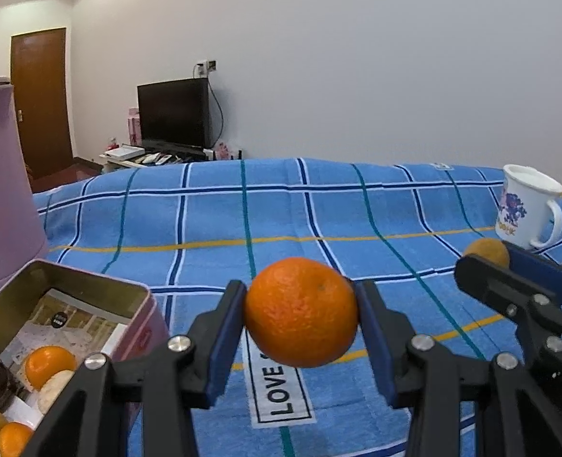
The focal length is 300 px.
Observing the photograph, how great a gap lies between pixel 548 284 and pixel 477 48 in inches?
50.50

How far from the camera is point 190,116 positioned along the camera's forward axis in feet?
5.507

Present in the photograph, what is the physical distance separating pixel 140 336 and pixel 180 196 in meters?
0.220

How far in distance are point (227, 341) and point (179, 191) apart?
0.971ft

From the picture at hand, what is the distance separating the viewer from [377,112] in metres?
1.225

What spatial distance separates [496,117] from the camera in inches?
36.66

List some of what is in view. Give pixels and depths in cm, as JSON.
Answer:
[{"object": "open metal tin", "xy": [84, 283], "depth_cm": 20.0}, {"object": "blue checked cloth", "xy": [358, 210], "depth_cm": 36.3}, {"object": "white mug", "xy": [527, 212], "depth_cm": 27.7}]

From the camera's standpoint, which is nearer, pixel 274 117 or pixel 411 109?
pixel 411 109

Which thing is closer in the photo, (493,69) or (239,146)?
(493,69)

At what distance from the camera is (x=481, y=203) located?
0.374m

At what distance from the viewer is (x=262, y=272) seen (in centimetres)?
11.5

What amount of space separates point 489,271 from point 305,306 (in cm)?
8.0

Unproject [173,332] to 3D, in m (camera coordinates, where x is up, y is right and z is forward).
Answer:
(-0.081, -0.084, 0.208)

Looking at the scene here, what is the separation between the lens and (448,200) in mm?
372

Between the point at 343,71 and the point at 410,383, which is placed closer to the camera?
the point at 410,383

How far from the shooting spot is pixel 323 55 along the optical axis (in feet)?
4.076

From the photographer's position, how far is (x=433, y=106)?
1073 millimetres

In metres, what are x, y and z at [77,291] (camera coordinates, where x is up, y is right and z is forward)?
(-0.057, -0.180, 0.209)
